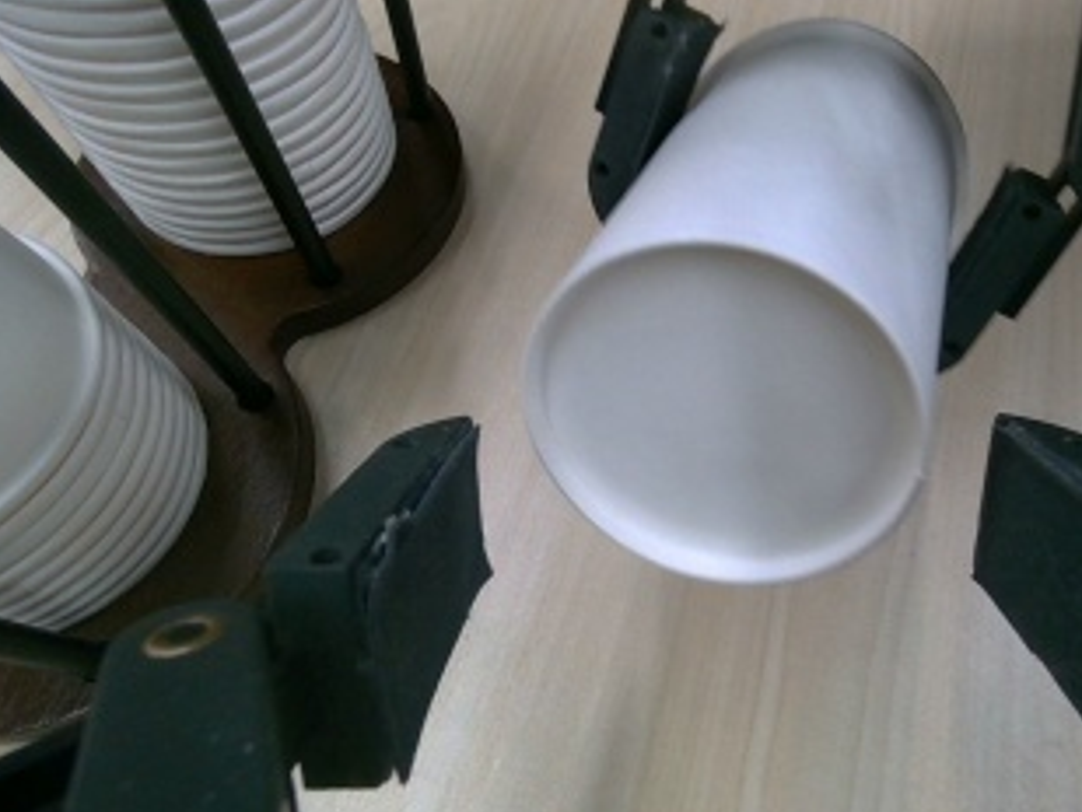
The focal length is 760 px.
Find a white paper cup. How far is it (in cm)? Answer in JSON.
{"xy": [733, 355], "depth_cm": 9.4}
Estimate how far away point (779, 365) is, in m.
0.09
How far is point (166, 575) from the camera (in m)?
0.16
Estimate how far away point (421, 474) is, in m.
0.08
